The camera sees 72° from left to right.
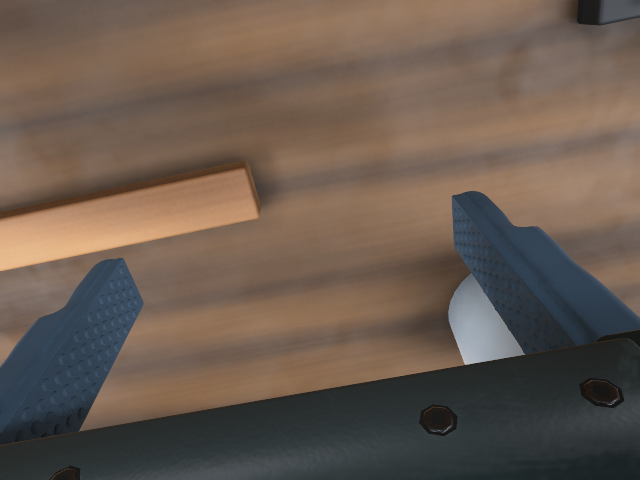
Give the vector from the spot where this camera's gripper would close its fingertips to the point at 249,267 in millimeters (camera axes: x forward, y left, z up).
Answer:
(102, 30, -12)

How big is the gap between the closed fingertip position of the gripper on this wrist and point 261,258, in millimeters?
102

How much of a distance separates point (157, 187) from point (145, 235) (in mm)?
28

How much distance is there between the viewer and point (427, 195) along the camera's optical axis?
0.239 meters

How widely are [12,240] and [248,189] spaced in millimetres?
123

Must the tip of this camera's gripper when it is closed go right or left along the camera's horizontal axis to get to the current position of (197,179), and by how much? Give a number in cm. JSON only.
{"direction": "left", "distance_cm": 4.9}

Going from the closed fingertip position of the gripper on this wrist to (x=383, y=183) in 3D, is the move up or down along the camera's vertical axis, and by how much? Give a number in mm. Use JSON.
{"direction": "up", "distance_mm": 34}

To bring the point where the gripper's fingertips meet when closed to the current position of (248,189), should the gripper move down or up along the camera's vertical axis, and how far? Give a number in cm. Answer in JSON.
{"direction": "up", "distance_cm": 2.9}

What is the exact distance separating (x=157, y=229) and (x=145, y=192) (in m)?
0.020

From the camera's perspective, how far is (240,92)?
0.686ft

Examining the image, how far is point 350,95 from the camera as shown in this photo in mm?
212

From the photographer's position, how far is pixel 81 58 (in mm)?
199

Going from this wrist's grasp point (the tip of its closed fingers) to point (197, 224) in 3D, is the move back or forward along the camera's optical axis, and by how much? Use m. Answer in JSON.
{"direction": "forward", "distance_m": 0.072}

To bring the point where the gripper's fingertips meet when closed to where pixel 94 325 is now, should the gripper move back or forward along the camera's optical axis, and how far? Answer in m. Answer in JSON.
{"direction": "back", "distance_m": 0.026}

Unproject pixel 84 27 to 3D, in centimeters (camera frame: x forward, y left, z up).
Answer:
(19.3, 10.3, 9.3)

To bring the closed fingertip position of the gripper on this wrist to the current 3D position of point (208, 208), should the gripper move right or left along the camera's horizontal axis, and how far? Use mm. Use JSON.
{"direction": "left", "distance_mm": 45}

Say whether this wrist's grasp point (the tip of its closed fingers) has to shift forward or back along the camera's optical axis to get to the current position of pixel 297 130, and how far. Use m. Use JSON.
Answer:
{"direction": "forward", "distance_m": 0.066}

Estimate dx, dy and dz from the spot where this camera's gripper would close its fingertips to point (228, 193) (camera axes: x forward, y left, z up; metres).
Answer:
(0.065, 0.035, 0.027)

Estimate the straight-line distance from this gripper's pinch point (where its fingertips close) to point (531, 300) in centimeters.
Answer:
8.0

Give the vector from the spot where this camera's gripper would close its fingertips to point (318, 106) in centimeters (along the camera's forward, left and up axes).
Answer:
(6.2, -0.9, 6.8)
